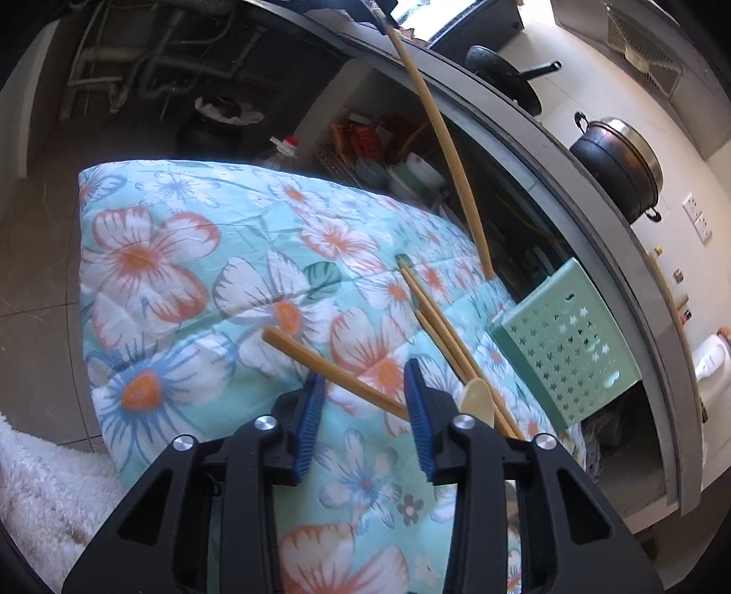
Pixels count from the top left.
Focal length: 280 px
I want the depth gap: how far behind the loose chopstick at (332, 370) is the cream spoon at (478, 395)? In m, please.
0.062

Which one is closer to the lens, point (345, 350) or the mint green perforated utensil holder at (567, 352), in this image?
point (345, 350)

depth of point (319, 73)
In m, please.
1.044

